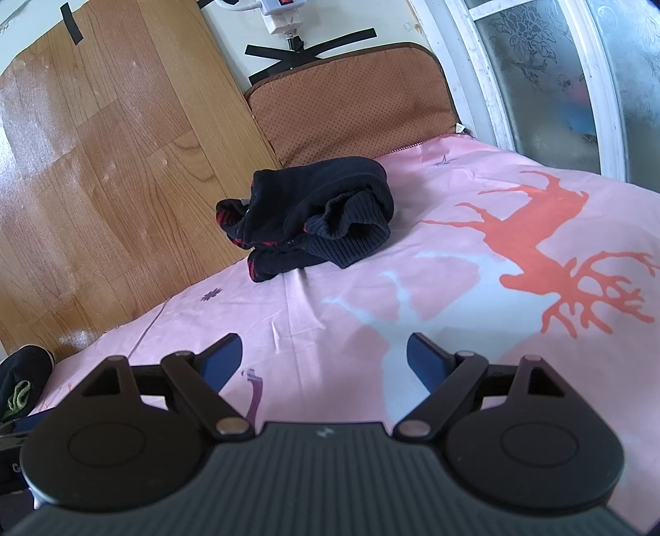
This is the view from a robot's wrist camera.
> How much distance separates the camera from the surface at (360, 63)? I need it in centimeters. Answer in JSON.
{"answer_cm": 34.1}
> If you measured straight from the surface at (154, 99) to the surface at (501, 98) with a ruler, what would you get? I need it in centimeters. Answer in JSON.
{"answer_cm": 52.9}
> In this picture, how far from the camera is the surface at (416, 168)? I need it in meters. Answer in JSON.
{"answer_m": 0.387}
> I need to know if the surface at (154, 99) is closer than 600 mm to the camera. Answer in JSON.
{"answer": true}
